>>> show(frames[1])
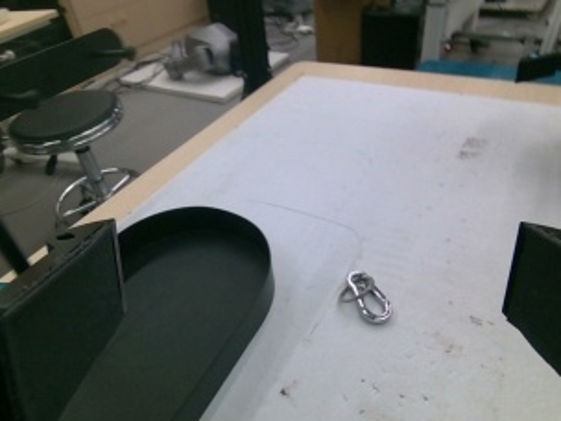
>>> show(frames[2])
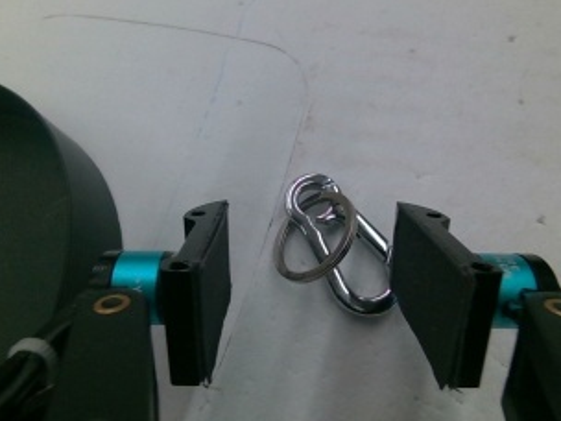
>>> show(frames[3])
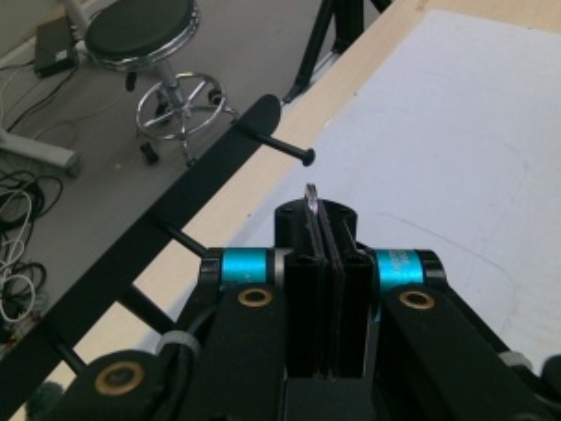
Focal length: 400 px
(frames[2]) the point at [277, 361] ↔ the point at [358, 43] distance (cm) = 12
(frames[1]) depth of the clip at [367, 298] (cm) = 31
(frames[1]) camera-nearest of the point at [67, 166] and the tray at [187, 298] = tray at [187, 298]
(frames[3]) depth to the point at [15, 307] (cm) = 114
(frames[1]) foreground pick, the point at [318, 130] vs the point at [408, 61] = point at [318, 130]
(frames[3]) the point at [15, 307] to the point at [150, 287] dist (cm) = 101
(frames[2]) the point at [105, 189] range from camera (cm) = 14
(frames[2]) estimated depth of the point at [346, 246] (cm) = 11
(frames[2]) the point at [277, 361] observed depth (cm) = 12
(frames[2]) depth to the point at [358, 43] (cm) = 15
